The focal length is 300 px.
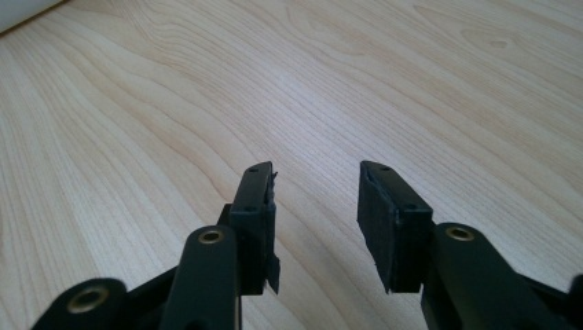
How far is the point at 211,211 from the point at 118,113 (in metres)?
0.100

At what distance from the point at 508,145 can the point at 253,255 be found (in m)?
0.153

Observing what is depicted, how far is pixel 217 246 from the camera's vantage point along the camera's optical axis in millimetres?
65

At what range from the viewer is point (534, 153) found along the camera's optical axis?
0.153 metres

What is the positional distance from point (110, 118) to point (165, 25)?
93 mm

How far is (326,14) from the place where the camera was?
0.221m

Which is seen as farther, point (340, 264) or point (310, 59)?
point (310, 59)

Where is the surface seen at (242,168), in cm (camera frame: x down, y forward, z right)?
(0.2, 16.6, -2.7)

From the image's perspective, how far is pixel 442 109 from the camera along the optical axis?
0.171m

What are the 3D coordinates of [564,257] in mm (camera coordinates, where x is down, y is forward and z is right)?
(41, 130, 119)

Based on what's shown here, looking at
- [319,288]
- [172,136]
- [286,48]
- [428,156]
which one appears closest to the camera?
[319,288]

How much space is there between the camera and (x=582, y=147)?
0.500 ft

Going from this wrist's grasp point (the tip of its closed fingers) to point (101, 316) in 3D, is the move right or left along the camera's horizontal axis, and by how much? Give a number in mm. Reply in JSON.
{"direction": "left", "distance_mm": 41}

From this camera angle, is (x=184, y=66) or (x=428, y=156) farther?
(x=184, y=66)

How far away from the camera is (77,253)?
152 mm

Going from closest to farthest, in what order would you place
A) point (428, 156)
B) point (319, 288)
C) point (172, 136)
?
point (319, 288), point (428, 156), point (172, 136)

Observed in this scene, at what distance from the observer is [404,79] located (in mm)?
184

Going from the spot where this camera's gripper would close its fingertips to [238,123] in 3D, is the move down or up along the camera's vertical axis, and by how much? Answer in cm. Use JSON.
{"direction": "up", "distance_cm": 3.2}

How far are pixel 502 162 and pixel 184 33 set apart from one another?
0.227 m

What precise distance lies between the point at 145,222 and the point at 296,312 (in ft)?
0.295

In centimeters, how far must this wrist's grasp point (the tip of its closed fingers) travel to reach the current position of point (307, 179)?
4.6

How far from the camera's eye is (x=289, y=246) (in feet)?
0.470

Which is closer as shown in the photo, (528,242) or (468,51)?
(528,242)

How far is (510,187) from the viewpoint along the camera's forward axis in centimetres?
14.6

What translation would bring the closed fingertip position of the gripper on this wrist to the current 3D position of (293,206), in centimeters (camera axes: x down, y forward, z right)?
(1.5, 4.0, -0.8)

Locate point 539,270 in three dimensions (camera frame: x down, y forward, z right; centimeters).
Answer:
(4.6, 12.8, 10.8)

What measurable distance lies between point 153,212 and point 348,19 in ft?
0.599
